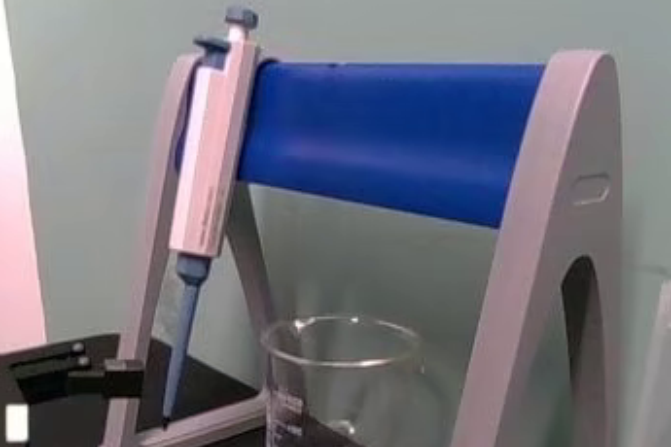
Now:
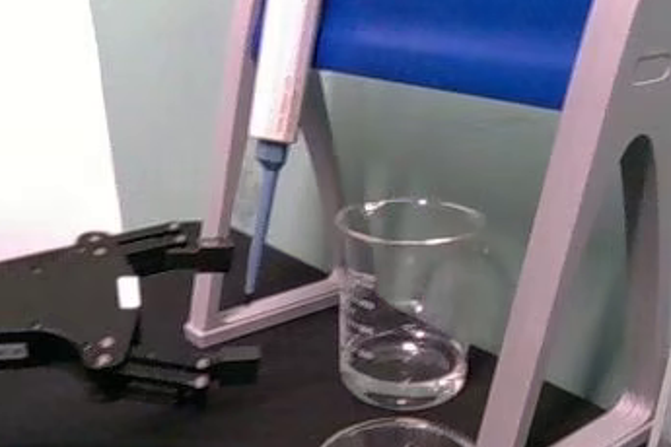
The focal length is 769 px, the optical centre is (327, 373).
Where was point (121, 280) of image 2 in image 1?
[10, 409]
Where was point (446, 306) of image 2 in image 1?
[382, 427]
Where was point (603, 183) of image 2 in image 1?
[546, 304]
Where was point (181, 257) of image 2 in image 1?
[85, 381]
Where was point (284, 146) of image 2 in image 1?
[207, 260]
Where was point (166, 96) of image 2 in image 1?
[94, 207]
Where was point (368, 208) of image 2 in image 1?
[298, 325]
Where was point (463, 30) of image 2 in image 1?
[394, 145]
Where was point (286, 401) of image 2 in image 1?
out of view
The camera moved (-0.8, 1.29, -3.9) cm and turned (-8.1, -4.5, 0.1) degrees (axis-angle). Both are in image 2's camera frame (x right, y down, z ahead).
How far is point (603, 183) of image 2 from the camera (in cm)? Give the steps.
Match in image 1: (546, 304)
Lens distortion: small
Without the rotation = (546, 304) rotated by (8.1, 4.5, -0.1) degrees = (619, 188)
Shift in x = 619 - 603 = 16 px
Pixels from centre = 619 - 327 = 292 px
Depth = (focal length · move right - pixels from centre · move ahead) / shift = (769 · (-0.8) - 292 · (-3.9)) / 16 = (-615.2 - (-1138.8)) / 16 = 523.6 / 16 = 32.7 cm
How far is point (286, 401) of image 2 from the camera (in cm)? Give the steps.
Match in image 1: out of view, so can't triangulate
Depth by eye ≈ 50.6 cm
